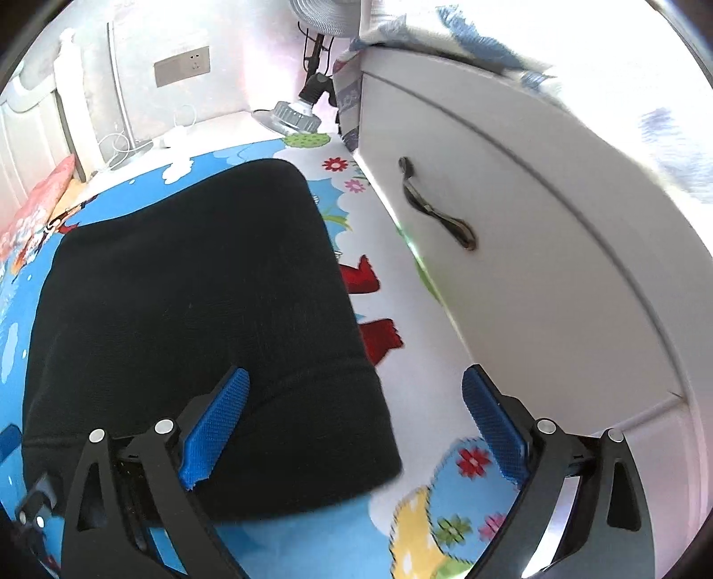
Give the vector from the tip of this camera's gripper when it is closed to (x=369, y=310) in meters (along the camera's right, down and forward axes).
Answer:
(0.007, -0.025, 0.085)

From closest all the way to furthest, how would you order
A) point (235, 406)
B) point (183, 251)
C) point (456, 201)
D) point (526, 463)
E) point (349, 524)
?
point (526, 463), point (235, 406), point (349, 524), point (183, 251), point (456, 201)

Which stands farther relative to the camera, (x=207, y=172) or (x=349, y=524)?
(x=207, y=172)

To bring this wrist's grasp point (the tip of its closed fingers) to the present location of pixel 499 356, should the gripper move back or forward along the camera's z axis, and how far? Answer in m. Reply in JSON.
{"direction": "forward", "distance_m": 0.038}

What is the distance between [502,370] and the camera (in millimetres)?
165

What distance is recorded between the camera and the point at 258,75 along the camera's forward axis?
0.553m

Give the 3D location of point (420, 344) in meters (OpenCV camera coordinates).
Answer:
(0.046, 0.037, 0.200)

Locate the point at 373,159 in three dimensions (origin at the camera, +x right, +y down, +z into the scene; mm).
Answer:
(17, -173, 320)

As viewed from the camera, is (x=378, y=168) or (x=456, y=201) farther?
(x=378, y=168)

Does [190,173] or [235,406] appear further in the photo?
[190,173]

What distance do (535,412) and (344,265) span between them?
0.190m

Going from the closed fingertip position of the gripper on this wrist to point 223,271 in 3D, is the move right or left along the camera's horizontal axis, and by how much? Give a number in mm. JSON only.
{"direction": "left", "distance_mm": 82}

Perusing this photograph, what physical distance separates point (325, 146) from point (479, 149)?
0.315m

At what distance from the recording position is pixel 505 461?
0.218 ft

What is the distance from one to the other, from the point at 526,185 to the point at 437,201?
97 millimetres

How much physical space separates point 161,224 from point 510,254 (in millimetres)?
237

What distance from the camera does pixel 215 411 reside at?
8.0 centimetres

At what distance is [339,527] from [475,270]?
191 millimetres

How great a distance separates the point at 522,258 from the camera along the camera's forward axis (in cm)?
13.2

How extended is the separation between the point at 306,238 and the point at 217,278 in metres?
0.058

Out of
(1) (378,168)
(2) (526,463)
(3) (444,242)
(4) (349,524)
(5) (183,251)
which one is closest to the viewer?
(2) (526,463)

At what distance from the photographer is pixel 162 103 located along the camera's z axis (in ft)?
1.615

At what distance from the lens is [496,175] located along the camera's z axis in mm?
133

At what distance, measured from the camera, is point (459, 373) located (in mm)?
189

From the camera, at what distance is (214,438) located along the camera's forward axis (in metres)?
0.075

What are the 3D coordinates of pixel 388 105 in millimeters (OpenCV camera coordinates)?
(30, -198, 235)

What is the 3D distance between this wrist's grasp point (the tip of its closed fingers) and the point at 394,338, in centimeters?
7.7
